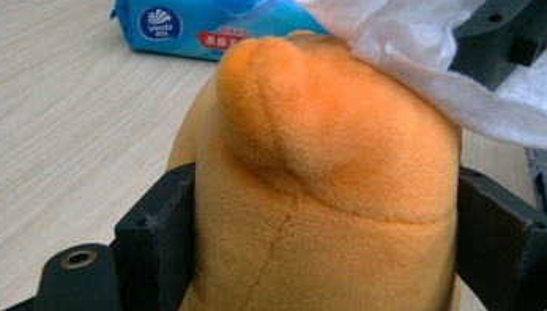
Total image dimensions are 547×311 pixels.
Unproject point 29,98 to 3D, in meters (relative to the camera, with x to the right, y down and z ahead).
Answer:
(-0.176, -0.041, 0.254)

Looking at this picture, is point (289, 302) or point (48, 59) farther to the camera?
point (48, 59)

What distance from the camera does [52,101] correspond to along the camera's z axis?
0.836 ft

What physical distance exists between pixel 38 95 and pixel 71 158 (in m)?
0.075

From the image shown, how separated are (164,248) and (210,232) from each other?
0.034ft

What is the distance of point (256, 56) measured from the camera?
66 millimetres

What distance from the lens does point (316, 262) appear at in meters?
0.066

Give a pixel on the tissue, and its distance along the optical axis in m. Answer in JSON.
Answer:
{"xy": [429, 35], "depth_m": 0.071}

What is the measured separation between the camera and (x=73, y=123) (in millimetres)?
241

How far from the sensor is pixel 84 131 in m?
0.237

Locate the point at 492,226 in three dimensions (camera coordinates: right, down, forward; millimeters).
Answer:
(48, 15, 71)

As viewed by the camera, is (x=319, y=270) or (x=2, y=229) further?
(x=2, y=229)

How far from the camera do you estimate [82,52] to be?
0.992 ft

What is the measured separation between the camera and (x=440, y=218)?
69 millimetres

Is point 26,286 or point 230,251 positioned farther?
point 26,286

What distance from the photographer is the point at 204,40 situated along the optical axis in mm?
299

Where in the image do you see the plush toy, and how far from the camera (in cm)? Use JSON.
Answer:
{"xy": [327, 209], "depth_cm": 6.5}
